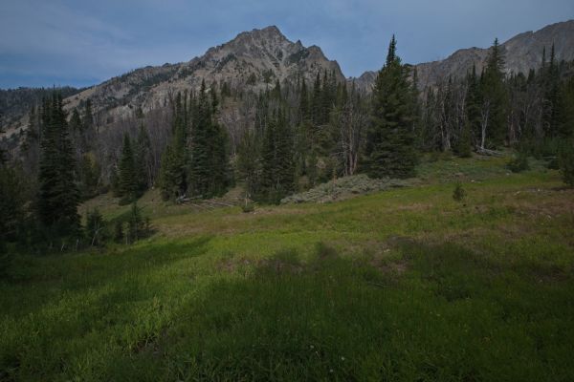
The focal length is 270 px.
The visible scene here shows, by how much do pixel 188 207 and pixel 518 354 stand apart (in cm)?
4896

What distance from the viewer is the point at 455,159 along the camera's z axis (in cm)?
4284

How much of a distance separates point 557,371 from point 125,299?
722 centimetres

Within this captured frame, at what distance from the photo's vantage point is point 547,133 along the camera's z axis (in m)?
55.2

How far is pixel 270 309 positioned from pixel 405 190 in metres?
27.3

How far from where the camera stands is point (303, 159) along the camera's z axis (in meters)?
58.2

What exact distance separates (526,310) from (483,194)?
56.9 feet

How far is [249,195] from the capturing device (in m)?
50.2

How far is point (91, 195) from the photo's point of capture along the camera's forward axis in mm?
72812

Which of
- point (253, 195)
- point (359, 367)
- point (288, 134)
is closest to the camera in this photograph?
point (359, 367)

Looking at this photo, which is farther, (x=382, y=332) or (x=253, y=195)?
(x=253, y=195)

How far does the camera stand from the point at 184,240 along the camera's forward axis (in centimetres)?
1611

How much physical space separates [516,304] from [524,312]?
0.90 ft

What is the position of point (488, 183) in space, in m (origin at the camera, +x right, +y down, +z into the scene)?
(18.80, -0.67, 25.03)

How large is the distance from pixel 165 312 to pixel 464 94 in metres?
63.9

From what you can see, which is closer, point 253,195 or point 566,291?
point 566,291

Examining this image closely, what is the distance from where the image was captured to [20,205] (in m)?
27.2

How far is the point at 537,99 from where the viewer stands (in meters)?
56.2

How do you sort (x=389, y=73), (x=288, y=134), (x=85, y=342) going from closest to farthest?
1. (x=85, y=342)
2. (x=389, y=73)
3. (x=288, y=134)

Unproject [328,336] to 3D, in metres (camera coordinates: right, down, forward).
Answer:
(0.58, 2.05, 3.76)

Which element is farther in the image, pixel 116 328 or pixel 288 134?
pixel 288 134

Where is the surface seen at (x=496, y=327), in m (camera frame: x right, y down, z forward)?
(3.18, 2.07, 4.08)

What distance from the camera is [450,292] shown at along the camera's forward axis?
5691 mm
